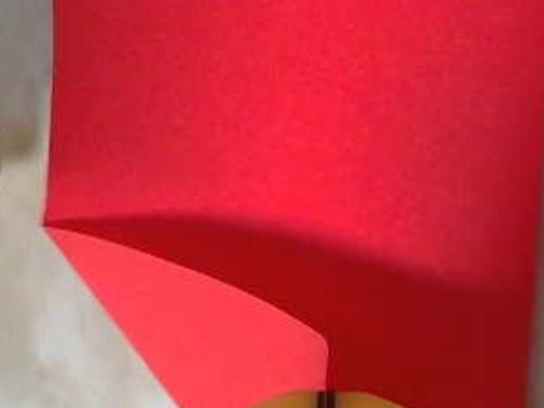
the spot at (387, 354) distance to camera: 4.4 in.
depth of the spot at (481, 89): 3.9 in.
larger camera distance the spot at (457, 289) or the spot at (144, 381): The spot at (144, 381).
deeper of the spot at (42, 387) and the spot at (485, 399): The spot at (42, 387).
